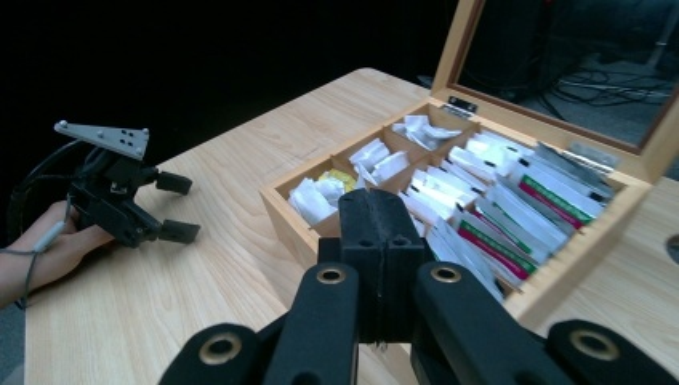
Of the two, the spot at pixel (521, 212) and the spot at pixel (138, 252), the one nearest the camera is the spot at pixel (521, 212).
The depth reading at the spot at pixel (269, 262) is 361 millimetres.
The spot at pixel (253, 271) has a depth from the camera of 355 millimetres.
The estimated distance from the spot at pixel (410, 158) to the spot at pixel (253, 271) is 198 millimetres.
